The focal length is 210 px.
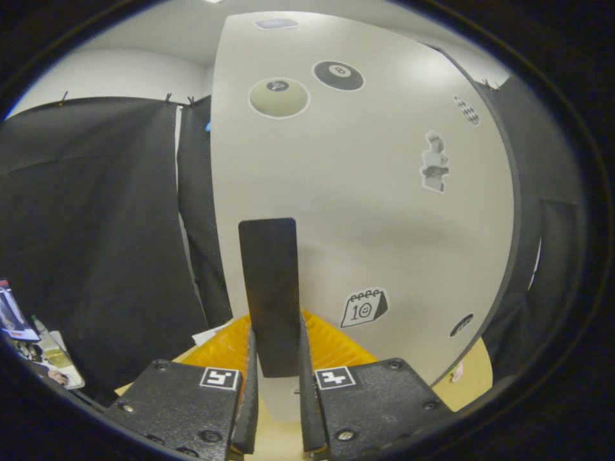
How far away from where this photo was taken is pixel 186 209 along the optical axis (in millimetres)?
1055

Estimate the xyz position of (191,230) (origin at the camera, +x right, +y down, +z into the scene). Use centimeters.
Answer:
(-65.3, -0.7, 106.5)

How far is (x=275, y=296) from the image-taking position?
113 millimetres

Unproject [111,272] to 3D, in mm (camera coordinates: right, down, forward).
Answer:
(-962, 233, 680)

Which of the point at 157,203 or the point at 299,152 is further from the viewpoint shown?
the point at 157,203

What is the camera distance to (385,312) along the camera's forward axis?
0.512ft

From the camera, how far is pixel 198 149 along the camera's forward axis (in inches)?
39.47

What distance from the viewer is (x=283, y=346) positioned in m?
0.12

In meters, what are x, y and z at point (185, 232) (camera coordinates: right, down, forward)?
(-0.705, 0.005, 1.075)

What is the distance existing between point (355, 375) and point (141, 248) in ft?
3.83

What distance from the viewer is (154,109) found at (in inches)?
32.02

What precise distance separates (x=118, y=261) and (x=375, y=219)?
1150 mm

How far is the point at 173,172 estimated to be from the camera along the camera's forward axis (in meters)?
1.01

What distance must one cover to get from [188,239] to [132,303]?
21.54 inches

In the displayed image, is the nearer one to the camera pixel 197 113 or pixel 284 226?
pixel 284 226

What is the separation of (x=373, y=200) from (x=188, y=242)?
1.20m

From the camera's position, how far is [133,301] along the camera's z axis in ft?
2.48

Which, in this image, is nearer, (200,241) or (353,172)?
(353,172)

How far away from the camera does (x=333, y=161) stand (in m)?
0.14

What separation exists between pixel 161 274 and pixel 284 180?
44.77 inches

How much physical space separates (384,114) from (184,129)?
1.33 meters
